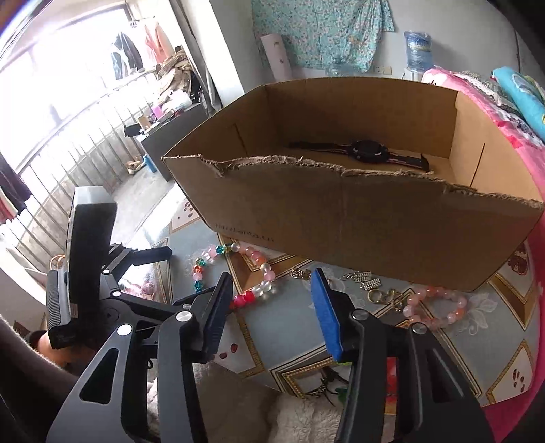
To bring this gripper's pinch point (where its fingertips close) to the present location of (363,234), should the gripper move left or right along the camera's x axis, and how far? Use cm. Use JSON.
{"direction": "right", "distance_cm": 6.1}

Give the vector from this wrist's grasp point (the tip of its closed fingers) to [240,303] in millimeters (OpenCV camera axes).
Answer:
(-28, 34, 51)

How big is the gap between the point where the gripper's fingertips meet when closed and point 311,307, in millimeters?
57

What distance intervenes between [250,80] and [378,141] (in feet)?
5.988

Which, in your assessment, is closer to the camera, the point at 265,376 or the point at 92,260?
the point at 92,260

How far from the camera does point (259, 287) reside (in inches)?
7.43

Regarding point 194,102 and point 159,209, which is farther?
point 194,102

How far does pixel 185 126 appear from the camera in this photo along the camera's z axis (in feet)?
4.402

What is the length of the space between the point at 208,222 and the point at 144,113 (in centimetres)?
268.6

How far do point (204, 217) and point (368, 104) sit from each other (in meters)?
0.264

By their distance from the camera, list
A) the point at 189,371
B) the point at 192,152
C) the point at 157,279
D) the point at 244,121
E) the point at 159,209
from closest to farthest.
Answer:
the point at 189,371
the point at 192,152
the point at 157,279
the point at 244,121
the point at 159,209

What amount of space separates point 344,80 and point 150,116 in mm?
1809

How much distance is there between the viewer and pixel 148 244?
0.912 feet

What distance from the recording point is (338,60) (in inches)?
57.44

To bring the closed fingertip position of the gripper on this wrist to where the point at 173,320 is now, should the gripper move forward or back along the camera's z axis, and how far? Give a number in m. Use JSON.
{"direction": "back", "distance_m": 0.057}

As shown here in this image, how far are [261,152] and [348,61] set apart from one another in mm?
1971

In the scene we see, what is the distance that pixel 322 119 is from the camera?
289 mm

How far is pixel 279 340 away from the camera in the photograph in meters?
0.151

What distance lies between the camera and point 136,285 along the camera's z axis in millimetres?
231

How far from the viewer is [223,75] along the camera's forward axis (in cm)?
147.4

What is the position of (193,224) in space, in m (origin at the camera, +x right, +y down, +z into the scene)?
(-0.105, -0.001, 0.274)

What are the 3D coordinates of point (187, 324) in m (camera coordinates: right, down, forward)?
(-0.033, 0.039, 0.071)

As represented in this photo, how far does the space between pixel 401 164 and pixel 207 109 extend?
6.600 ft

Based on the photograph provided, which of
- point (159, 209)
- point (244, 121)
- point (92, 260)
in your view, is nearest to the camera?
point (92, 260)

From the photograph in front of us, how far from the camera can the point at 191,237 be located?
259 millimetres

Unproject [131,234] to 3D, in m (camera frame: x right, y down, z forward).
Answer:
(-0.933, 0.060, 1.185)

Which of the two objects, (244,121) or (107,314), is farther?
(244,121)
